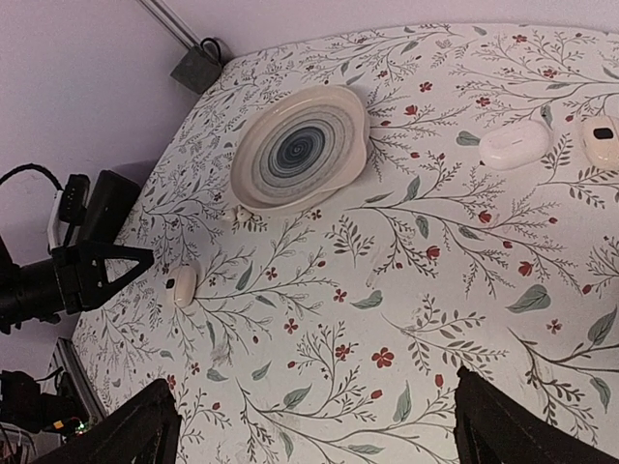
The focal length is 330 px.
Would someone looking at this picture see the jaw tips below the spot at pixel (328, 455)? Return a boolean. False.
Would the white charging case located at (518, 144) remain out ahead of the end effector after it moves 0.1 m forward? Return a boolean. true
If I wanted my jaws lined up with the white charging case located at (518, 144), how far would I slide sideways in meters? Seen from the wrist camera, the white charging case located at (518, 144) is offset from the fingertips by 0.171 m to the right.
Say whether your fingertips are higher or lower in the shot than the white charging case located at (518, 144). The fingertips are lower in the shot.
